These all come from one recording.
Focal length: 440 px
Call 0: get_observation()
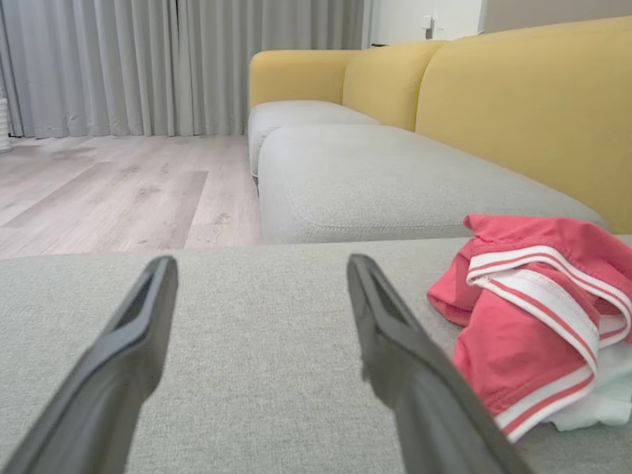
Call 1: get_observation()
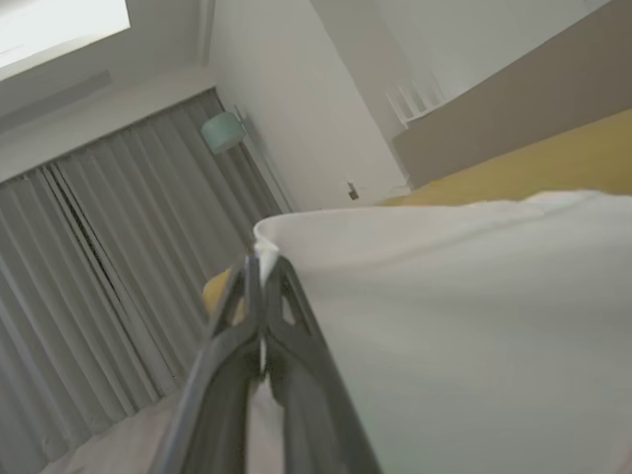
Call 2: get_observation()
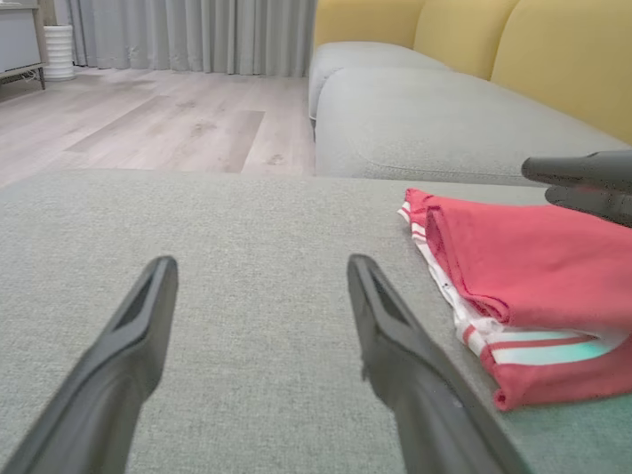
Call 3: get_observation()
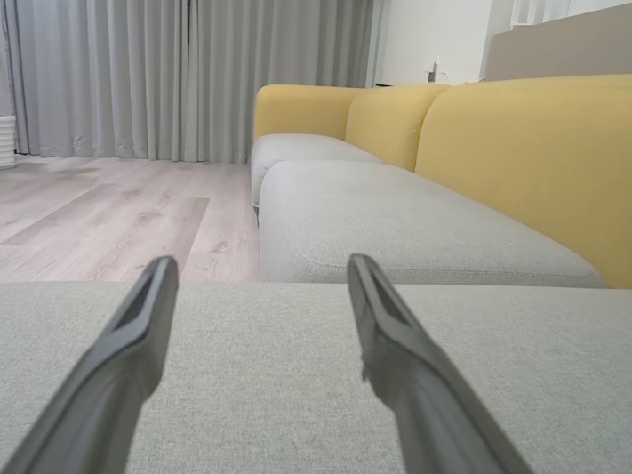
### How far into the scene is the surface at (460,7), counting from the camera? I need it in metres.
2.11

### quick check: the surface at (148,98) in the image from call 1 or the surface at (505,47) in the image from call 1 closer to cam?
surface at (505,47) in the image from call 1

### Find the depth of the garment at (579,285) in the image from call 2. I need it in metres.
0.27

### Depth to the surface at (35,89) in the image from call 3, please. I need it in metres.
3.32

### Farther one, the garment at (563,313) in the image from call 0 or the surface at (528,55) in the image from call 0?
surface at (528,55) in the image from call 0

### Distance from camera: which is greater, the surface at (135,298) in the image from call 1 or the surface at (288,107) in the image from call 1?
surface at (135,298) in the image from call 1

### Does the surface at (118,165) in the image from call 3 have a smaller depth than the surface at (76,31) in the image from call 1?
No.

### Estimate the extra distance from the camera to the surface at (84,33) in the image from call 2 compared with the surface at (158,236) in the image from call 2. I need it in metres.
3.07

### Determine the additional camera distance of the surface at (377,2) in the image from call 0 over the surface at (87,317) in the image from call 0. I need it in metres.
2.85

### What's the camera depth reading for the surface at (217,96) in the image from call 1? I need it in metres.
3.64

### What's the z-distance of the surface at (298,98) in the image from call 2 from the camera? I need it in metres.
2.79

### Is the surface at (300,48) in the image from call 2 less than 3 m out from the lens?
No.

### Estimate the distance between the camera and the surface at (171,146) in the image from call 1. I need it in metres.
3.47

